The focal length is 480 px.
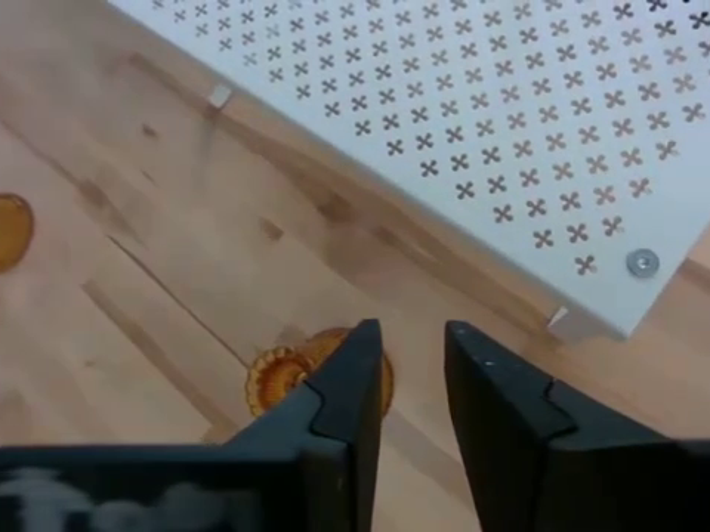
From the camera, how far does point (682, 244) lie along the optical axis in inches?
5.86

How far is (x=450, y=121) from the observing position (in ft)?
0.591

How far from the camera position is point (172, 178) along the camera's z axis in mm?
386

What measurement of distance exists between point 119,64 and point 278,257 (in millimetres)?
243

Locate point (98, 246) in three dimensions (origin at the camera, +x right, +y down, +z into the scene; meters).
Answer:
(-0.203, -0.016, 0.391)

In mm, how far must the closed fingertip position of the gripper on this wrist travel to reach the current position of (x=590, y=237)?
84

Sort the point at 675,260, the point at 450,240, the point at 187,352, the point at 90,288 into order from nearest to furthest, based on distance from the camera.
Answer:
1. the point at 675,260
2. the point at 450,240
3. the point at 187,352
4. the point at 90,288

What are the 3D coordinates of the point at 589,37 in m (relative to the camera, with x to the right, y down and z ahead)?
(0.086, -0.084, 0.172)

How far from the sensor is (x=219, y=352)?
0.341 metres

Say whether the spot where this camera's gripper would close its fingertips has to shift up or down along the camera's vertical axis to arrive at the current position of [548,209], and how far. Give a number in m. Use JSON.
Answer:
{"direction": "up", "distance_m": 0.038}

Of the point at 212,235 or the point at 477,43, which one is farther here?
the point at 212,235

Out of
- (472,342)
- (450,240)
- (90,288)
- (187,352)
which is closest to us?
(472,342)

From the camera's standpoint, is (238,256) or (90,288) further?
(90,288)

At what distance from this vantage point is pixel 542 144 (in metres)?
0.168

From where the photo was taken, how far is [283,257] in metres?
0.343

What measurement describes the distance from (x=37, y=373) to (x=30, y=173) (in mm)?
173

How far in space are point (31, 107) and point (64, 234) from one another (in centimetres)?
13.6

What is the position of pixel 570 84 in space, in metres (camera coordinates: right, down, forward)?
(0.078, -0.066, 0.170)

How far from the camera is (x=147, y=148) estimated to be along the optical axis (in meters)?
0.399

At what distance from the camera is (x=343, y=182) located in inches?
13.53

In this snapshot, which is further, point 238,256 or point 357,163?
point 238,256

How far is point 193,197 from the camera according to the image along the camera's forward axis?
1.235 ft

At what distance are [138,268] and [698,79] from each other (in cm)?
36.3

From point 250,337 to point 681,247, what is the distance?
10.38 inches

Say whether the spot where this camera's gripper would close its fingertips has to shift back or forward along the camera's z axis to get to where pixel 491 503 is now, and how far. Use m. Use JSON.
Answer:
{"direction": "back", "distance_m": 0.029}

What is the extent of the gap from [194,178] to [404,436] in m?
0.247

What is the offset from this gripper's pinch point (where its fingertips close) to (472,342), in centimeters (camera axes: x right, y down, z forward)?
(0.7, -0.3, -1.6)
